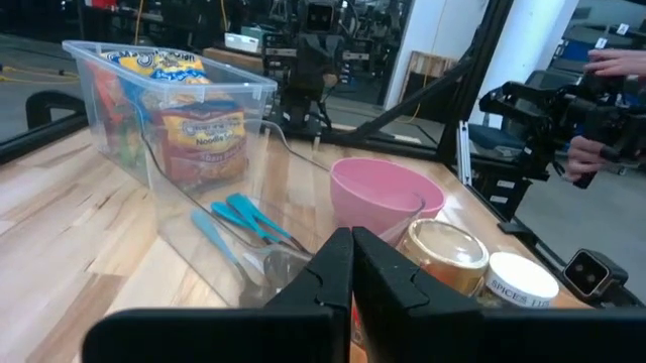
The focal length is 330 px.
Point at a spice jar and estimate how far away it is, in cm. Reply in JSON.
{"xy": [438, 246], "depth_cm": 23.1}
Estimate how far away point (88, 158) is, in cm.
47.7
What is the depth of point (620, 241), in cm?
263.1
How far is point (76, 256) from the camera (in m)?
0.303
